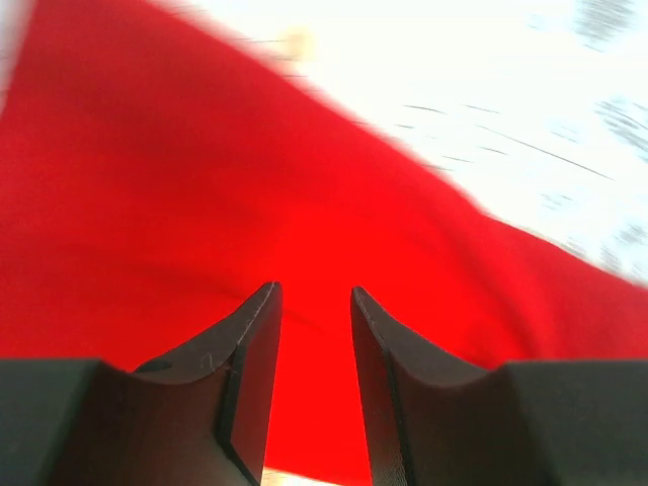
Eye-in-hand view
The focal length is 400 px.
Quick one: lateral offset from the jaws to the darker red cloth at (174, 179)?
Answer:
Left by 2.8 inches.
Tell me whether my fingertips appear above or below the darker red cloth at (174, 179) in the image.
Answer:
Below.
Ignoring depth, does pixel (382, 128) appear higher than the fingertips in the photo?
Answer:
Yes.
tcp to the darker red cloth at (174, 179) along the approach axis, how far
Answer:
Approx. 2.8 inches.
